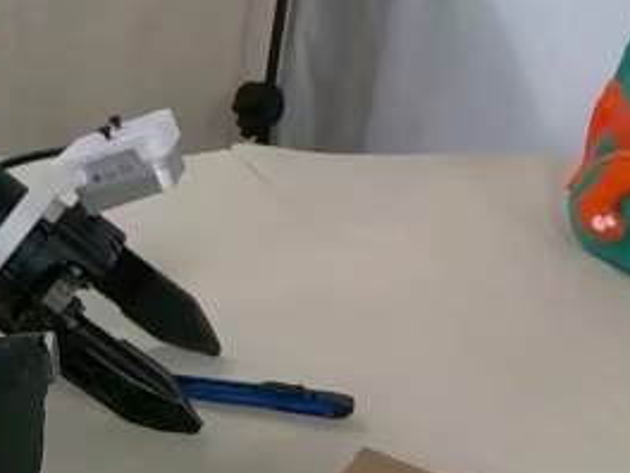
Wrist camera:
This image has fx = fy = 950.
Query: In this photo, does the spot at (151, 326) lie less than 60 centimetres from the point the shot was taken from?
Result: Yes
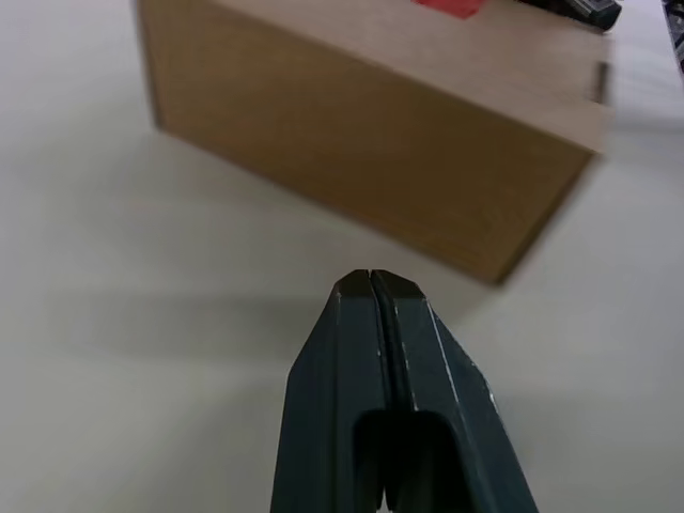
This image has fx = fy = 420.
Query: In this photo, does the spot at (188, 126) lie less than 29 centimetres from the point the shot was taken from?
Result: Yes
